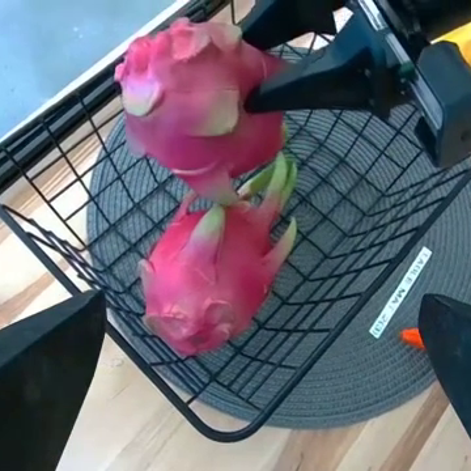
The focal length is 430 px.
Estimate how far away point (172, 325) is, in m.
0.27
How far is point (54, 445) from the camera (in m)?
0.08
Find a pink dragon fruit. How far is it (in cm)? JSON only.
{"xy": [191, 71], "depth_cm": 21.3}
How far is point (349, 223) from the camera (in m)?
0.39
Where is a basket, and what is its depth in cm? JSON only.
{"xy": [336, 198], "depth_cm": 40.0}
